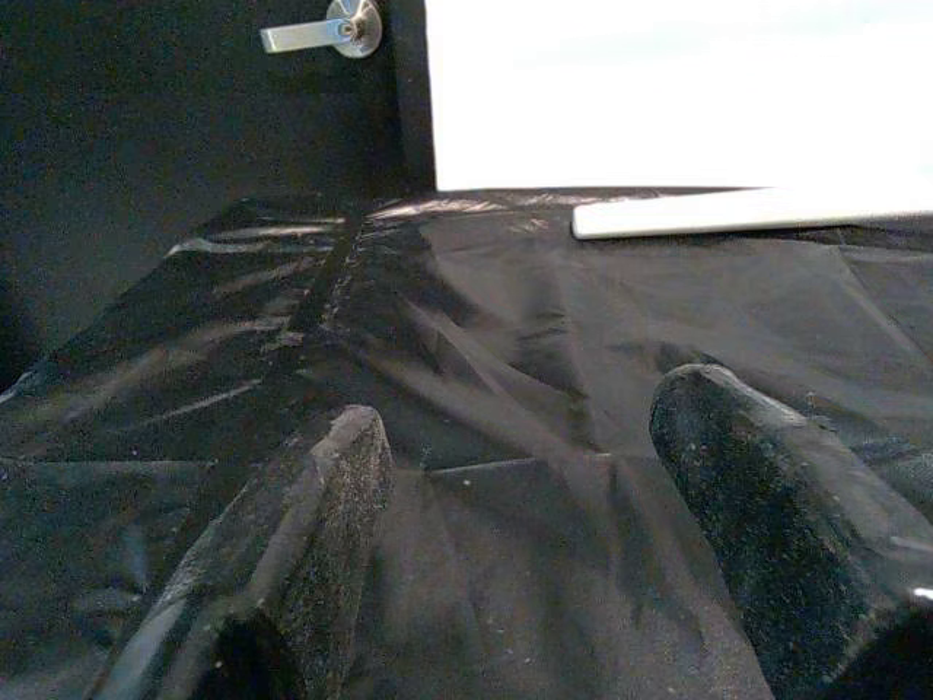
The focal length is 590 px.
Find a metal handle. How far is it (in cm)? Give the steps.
Pixel: (352, 28)
Opposite edges: (263, 29), (381, 29)
Apparent size = 381 − 263 = 118 px
Real size ≈ 12.4 cm
Distance = focal length × real size / apparent size = 590 × 12.4 / 118 = 62.0 cm
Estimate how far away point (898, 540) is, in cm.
5.8
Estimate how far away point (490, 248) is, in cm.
45.9
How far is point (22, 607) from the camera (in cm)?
20.9
